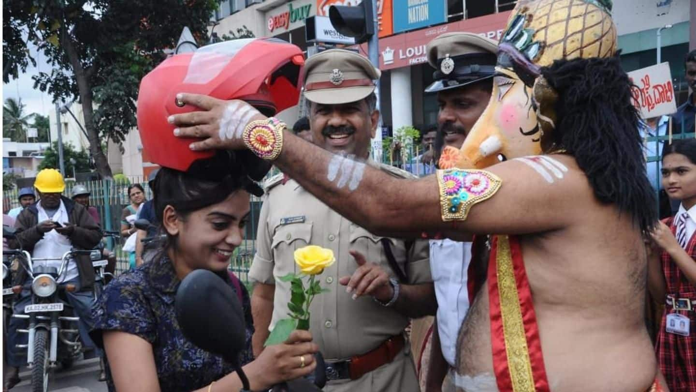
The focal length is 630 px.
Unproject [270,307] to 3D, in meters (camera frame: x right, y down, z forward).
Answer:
(-0.40, 0.58, 3.25)

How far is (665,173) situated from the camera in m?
3.90

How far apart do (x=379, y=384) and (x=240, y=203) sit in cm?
121

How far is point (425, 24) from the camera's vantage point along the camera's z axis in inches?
734

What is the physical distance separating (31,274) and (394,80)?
1532cm

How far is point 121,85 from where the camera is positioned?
14000 mm

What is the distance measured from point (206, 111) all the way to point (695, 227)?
123 inches

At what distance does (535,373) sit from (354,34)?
15.7 feet

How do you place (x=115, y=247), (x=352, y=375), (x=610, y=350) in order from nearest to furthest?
1. (x=610, y=350)
2. (x=352, y=375)
3. (x=115, y=247)

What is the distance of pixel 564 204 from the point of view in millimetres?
1790

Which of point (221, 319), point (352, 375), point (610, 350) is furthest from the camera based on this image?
point (352, 375)

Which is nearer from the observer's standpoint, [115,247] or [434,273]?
[434,273]

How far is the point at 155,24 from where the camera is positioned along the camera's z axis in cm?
1424

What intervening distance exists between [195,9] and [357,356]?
13.0 meters

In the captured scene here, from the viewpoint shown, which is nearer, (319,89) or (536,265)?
(536,265)

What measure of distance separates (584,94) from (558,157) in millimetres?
195

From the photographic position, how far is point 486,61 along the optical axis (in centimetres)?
288

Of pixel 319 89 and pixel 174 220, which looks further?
pixel 319 89

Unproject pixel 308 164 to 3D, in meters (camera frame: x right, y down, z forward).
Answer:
(-0.11, -0.09, 1.82)

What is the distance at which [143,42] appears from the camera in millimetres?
14188

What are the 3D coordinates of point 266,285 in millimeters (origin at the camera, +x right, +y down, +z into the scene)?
(-422, 459, 3223)

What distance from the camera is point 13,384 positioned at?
6539 millimetres

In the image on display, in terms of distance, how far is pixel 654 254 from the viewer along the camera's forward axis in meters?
3.59
